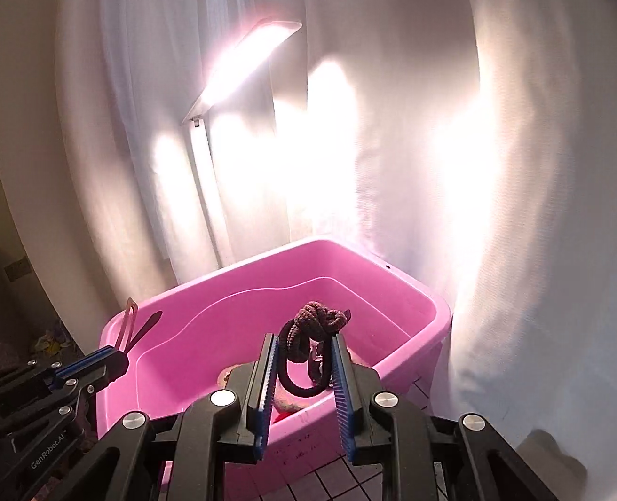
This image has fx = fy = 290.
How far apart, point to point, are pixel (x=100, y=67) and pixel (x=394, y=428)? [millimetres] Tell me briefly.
The direct distance between pixel (x=100, y=67) and pixel (x=394, y=428) works out to 659 millimetres.
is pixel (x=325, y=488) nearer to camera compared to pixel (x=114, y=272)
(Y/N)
Y.
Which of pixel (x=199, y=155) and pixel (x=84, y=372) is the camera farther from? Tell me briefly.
Of the two, pixel (x=199, y=155) and pixel (x=84, y=372), the farther is pixel (x=199, y=155).
